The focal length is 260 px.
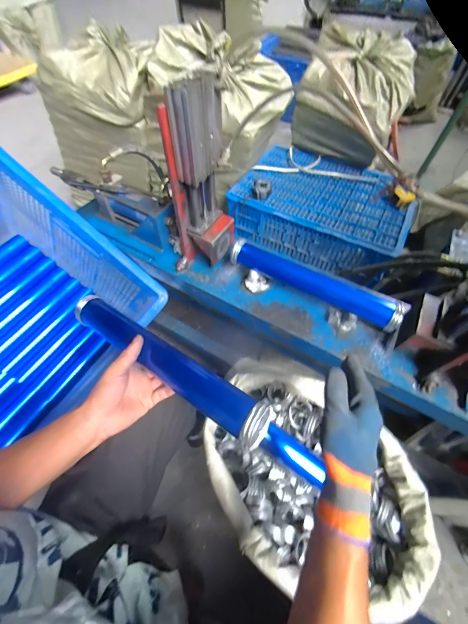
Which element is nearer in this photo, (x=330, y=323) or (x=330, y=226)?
(x=330, y=323)

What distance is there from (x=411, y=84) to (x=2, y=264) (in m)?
1.490

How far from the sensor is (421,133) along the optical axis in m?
1.939

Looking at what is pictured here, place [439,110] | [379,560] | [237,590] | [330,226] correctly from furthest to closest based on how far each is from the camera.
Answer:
[439,110]
[330,226]
[237,590]
[379,560]

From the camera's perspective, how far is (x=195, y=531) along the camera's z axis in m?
0.742

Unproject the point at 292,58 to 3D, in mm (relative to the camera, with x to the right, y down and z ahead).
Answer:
(430, -1871, 1948)

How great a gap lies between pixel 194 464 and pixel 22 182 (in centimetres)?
86.4

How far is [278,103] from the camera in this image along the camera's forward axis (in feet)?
2.708

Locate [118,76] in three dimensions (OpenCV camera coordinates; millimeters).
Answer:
(-350, -713, 799)

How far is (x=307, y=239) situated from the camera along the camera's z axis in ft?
3.161

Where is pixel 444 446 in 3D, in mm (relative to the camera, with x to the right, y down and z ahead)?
(590, 378, 741)

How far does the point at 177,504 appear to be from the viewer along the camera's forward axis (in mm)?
758

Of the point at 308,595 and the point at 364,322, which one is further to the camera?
the point at 364,322

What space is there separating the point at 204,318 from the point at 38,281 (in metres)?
0.612

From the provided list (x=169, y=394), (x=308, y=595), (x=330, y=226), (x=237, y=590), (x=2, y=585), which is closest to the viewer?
(x=2, y=585)

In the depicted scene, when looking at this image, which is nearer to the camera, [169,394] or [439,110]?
[169,394]

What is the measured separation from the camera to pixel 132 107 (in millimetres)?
837

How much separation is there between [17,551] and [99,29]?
4.558 ft

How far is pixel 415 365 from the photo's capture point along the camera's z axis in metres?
0.513

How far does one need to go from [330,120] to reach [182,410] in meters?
1.090

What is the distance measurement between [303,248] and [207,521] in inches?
36.68

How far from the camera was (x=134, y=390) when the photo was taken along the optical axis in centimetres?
38.6

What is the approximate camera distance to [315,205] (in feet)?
3.136
